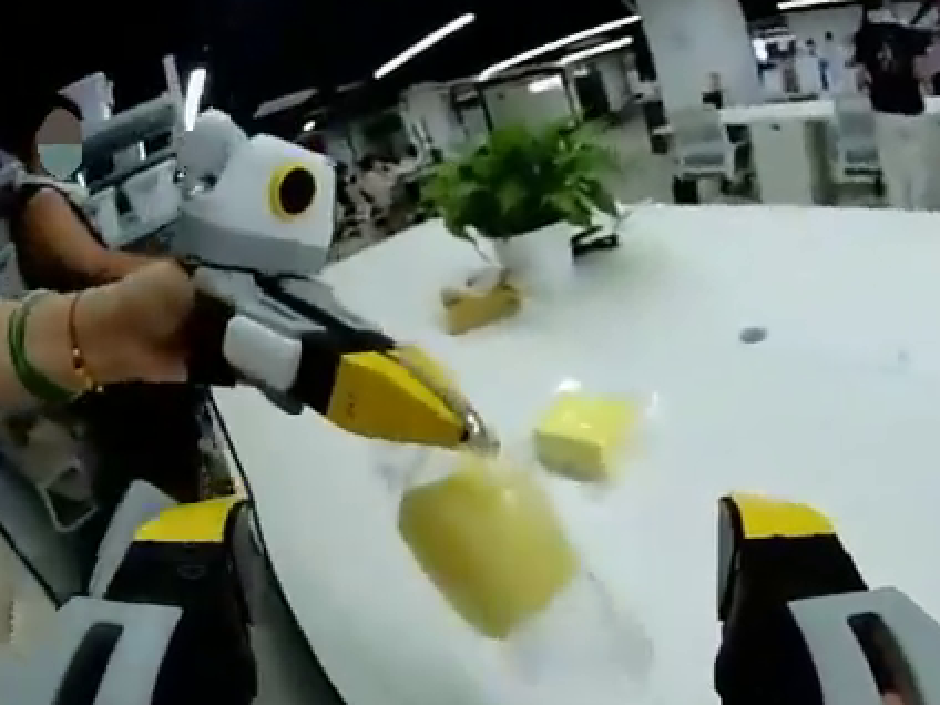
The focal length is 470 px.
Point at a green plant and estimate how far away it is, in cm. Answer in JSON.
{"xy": [526, 180], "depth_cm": 79.2}
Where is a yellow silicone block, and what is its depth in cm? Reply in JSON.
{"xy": [584, 431], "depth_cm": 43.3}
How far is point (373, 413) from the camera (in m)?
0.159
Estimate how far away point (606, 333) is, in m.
0.681
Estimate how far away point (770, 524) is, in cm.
7.8
